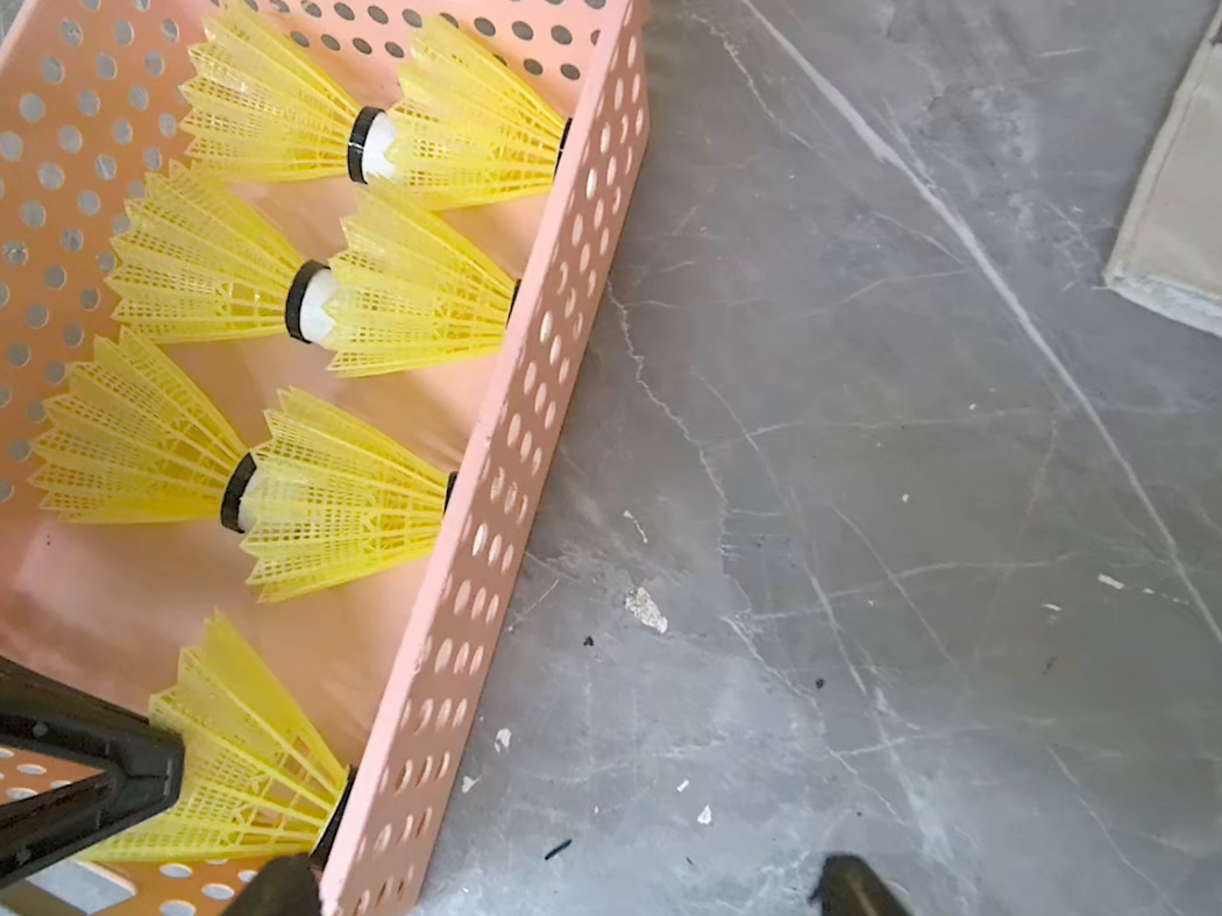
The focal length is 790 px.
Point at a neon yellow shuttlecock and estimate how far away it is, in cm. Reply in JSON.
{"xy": [481, 129], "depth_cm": 27.2}
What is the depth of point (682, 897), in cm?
22.7
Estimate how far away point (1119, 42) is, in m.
0.270
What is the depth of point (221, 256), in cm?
28.4
